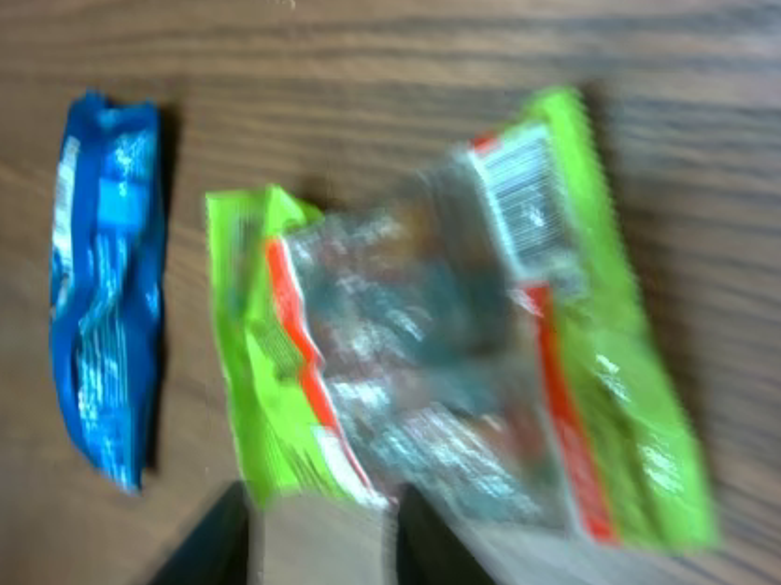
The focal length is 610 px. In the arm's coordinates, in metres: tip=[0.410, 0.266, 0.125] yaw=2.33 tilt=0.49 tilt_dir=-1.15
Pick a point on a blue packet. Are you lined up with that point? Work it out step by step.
Blue packet: at (111, 227)
Going straight down, the gripper lands at: (464, 340)
Error right in the picture: about -0.154 m
Error up in the picture: about 0.018 m
Picture right, in the arm's axes = (cos(yaw), sin(yaw)) = (cos(2.33), sin(2.33)) = (-0.688, 0.725)
Picture up, in the arm's axes = (-sin(yaw), cos(yaw)) = (-0.725, -0.688)
Move = error right * picture right + error up * picture up = -0.154 * (-0.688, 0.725) + 0.018 * (-0.725, -0.688) = (0.093, -0.124) m
Goal = tip + move = (0.410, 0.266) + (0.093, -0.124) = (0.503, 0.142) m
Length of the move = sqrt(0.093^2 + (-0.124)^2) = 0.155 m
Lined up (within 0.02 m)? 0.155 >= 0.02, so no
